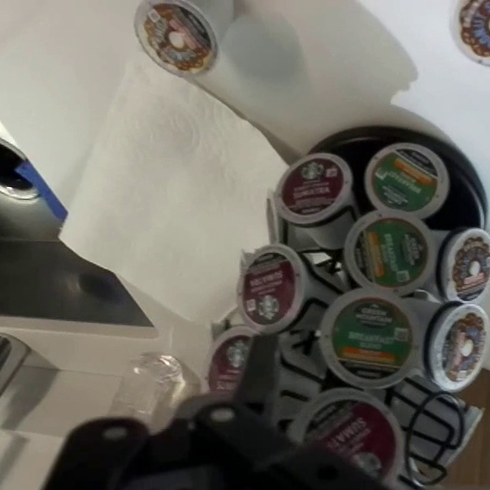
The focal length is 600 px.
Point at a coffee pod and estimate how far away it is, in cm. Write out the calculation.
Pixel: (287, 291)
Opposite edges: (241, 270), (319, 320)
Size in pixels = √((319 − 241)² + (320 − 270)²) = 93 px
True size ≈ 4.8 cm
Distance = focal length × true size ÷ size in pixels = 600 × 4.8 ÷ 93 = 31.0 cm
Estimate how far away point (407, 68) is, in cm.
35.2
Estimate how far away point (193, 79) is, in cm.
39.2
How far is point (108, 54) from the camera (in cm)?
38.9
